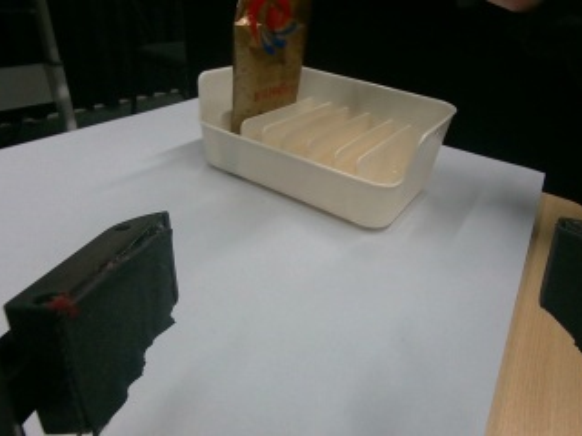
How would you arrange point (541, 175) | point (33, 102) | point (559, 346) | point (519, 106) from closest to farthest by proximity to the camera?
point (559, 346) < point (541, 175) < point (519, 106) < point (33, 102)

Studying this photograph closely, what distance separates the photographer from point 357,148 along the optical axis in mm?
352

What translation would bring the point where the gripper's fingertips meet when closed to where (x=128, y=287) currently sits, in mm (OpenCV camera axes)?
(-48, 5, -37)

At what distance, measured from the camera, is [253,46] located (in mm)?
355

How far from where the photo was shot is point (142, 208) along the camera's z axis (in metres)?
0.36

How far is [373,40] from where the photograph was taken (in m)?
0.86

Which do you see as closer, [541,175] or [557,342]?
[557,342]

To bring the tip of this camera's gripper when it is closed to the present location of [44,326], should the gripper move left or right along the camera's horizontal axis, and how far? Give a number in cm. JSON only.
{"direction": "left", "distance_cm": 5.4}

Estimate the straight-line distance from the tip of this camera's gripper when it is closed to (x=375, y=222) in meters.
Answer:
0.23

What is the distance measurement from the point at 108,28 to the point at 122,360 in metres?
2.59

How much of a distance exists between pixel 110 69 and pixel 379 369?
2528mm

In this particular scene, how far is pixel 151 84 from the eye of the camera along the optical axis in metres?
2.53

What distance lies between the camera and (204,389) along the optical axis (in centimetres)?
21.3

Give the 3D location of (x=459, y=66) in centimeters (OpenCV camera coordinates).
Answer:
(32.8, -29.6, 74.3)

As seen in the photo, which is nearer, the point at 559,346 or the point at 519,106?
the point at 559,346

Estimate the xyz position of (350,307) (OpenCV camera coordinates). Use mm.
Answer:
(41, 62, 268)

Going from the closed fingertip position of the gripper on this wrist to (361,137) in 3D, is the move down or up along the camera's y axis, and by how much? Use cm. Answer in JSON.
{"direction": "up", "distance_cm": 8.2}

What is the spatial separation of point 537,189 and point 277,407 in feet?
1.32

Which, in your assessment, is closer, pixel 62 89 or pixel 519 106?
pixel 519 106

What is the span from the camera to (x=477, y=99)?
734 mm

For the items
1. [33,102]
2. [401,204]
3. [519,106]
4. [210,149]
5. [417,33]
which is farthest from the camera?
[33,102]

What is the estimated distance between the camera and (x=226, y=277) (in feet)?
0.94

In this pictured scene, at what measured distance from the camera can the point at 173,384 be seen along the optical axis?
21.5cm

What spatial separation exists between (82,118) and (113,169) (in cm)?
210.8

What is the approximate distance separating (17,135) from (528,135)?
7.082ft

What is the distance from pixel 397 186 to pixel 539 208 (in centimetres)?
24.3

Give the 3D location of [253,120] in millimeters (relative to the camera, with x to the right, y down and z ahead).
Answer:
(-36, -95, 389)
